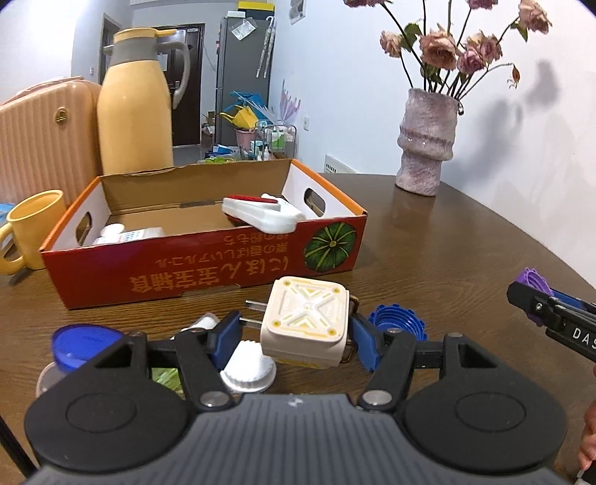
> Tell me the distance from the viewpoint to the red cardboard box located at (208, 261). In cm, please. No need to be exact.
Approximately 24cm.
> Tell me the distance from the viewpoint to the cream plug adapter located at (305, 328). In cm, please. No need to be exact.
Approximately 13cm.
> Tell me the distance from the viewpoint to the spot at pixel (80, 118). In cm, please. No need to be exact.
Approximately 31cm.
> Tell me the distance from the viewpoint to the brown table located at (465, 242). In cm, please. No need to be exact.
Approximately 41cm.
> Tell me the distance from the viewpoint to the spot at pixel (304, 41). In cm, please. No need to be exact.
Approximately 162cm.
